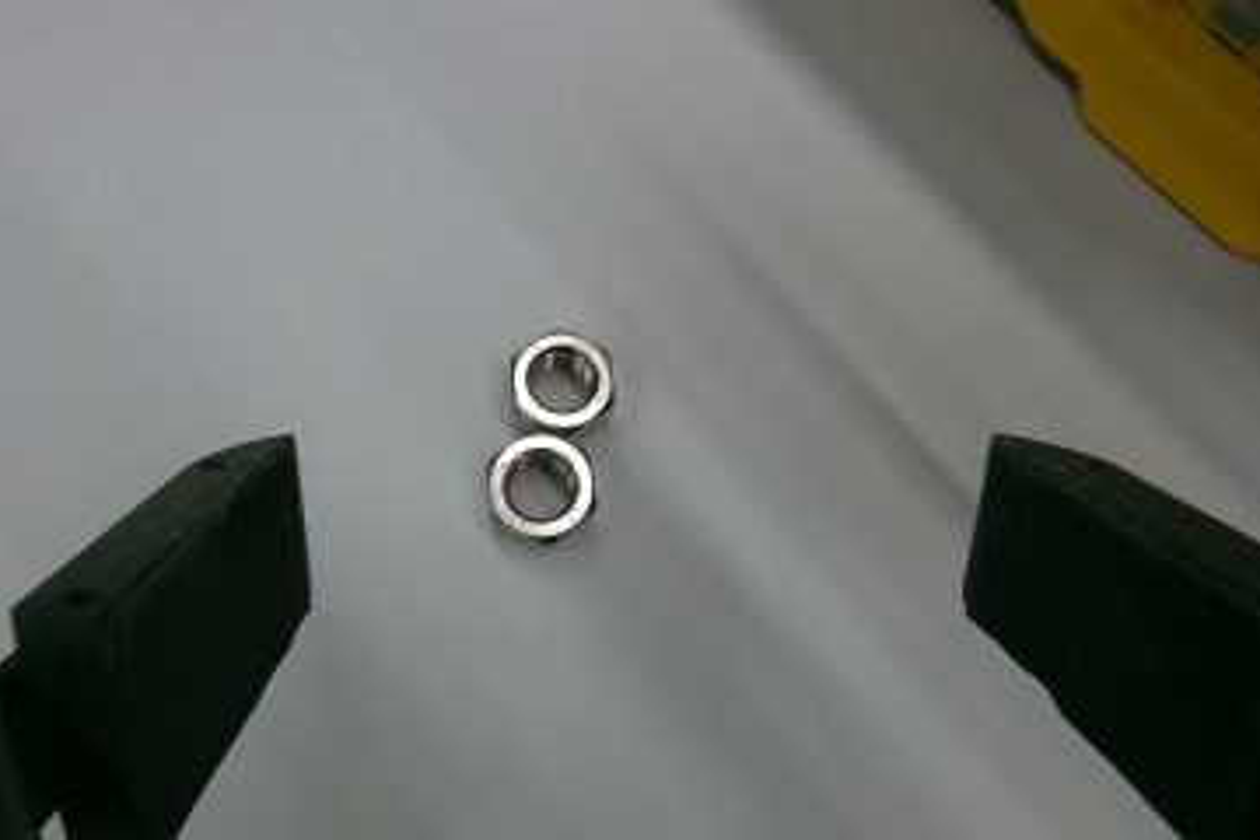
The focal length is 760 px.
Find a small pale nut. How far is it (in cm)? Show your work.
Location: (547, 453)
Edge pixels: (540, 435), (540, 544)
Size in pixels = 544 − 435 = 109 px
Actual size ≈ 2.2 cm
Distance = focal length × actual size ÷ size in pixels = 760 × 2.2 ÷ 109 = 15.3 cm
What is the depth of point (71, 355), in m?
0.163
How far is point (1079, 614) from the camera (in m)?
0.078
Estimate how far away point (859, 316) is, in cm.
17.5
